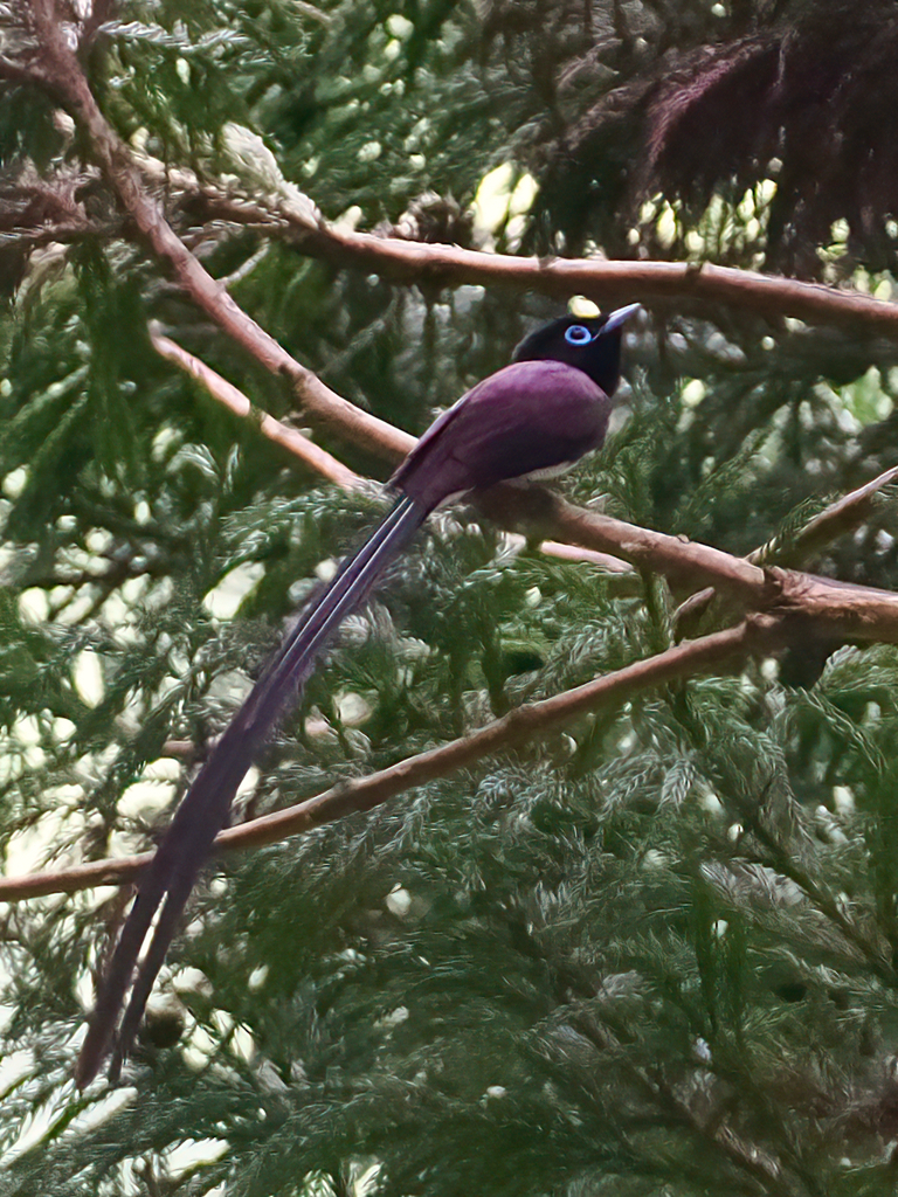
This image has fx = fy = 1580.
- how far away is the bird at (428, 478) from the tree branch at (262, 417)
- 6.6 cm
- Quick question, how long is the bird at (428, 478)?
- 35.5 cm
